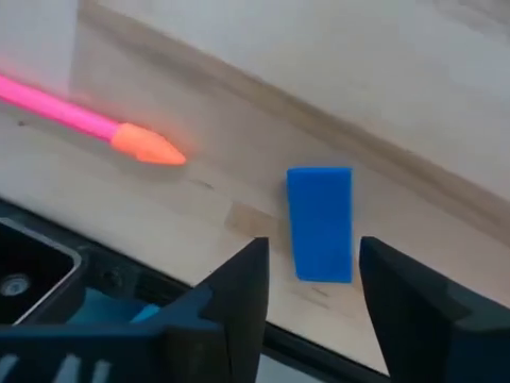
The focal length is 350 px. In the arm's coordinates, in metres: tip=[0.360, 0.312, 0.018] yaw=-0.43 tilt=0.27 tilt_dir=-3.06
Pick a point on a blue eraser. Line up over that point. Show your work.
Blue eraser: pixel (319, 222)
Where the gripper would land: (326, 225)
Error right in the picture ≈ -0.002 m
Error up in the picture ≈ 0.000 m
Picture right, in the arm's axes = (cos(yaw), sin(yaw)) = (cos(-0.43), sin(-0.43)) = (0.909, -0.417)
Picture up, in the arm's axes = (-sin(yaw), cos(yaw)) = (0.417, 0.909)
Move = error right × picture right + error up × picture up = -0.002 × (0.909, -0.417) + 0.000 × (0.417, 0.909) = (-0.002, 0.001) m
New position = tip + move = (0.360, 0.312) + (-0.002, 0.001) = (0.358, 0.313) m
Distance to move = √((-0.002)² + 0.001²) = 0.002 m
Lined up to begin with (within 0.02 m)? 0.002 < 0.02, so yes
